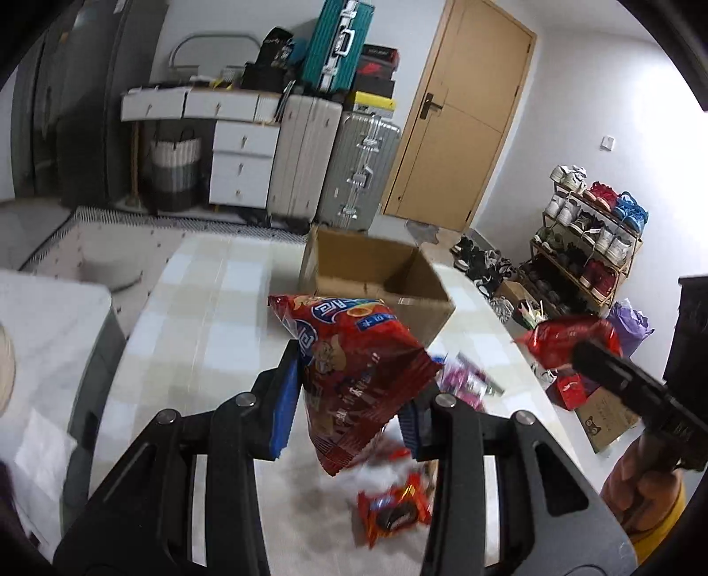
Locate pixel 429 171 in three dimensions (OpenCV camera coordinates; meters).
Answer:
(0.772, -1.044, 2.415)

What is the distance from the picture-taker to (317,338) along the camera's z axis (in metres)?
0.109

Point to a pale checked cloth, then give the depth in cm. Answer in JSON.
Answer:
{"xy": [213, 310], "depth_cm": 38.9}

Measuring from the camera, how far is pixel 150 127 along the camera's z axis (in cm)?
123.3

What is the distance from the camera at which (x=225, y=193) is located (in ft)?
5.152

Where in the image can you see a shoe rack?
(589, 239)

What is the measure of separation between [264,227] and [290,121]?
2.305ft

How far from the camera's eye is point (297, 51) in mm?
1191

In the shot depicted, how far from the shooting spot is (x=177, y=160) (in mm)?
1334

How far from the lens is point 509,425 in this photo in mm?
66

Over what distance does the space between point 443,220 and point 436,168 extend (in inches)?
24.41

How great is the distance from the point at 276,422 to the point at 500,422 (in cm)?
7.2

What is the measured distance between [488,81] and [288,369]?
300.2 cm

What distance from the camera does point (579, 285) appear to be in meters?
1.297

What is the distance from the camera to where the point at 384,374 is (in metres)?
0.084

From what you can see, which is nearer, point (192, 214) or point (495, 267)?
point (192, 214)

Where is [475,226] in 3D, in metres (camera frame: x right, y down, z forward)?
(1.491, -0.623, 2.932)

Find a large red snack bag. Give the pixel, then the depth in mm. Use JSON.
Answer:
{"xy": [354, 372], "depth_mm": 92}

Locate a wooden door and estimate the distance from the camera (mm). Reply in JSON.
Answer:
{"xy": [460, 115], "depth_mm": 2093}

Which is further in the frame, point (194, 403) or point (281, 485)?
point (194, 403)

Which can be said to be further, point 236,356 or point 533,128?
point 533,128

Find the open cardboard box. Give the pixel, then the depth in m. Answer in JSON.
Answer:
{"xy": [376, 275], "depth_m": 0.556}
